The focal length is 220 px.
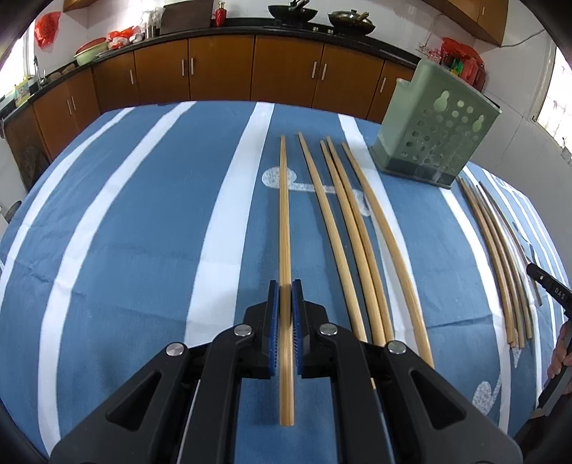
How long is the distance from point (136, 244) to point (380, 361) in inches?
6.55

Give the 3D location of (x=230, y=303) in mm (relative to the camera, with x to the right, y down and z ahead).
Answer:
(-33, 43, 125)

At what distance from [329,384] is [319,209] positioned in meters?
0.133

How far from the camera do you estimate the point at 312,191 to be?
7.71 inches

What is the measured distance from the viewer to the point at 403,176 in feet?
0.773

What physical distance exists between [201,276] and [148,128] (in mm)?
247

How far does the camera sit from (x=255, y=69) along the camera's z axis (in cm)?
100.1

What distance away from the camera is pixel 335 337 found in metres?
0.071

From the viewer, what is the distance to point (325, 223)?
174mm

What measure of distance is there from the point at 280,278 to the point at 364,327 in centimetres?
6.3

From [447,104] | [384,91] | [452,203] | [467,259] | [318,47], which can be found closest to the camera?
[447,104]

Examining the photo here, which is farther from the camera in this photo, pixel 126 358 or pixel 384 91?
pixel 384 91

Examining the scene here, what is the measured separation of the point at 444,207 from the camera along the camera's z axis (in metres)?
0.219

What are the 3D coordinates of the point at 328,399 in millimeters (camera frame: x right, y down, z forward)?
(24, 94, 95)

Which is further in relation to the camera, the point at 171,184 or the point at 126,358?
the point at 171,184

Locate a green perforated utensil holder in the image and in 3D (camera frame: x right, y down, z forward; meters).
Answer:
[438, 123], at (0.164, -0.116, 0.173)

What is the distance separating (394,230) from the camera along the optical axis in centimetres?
18.1

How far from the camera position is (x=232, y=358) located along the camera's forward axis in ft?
0.196
